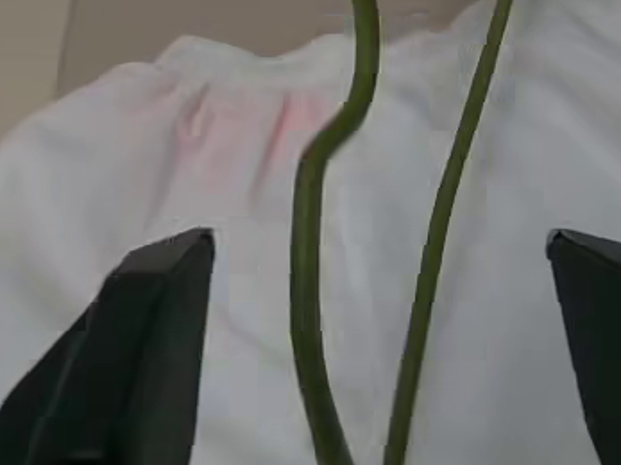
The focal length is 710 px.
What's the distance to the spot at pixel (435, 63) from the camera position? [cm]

31.2 cm

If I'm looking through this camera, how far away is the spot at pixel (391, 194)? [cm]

28.0 cm

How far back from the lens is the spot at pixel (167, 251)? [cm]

8.9 cm

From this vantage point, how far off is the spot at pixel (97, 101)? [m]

0.378 m

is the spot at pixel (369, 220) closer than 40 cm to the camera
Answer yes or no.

yes

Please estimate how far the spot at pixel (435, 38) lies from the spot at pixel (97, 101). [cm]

18.2 cm

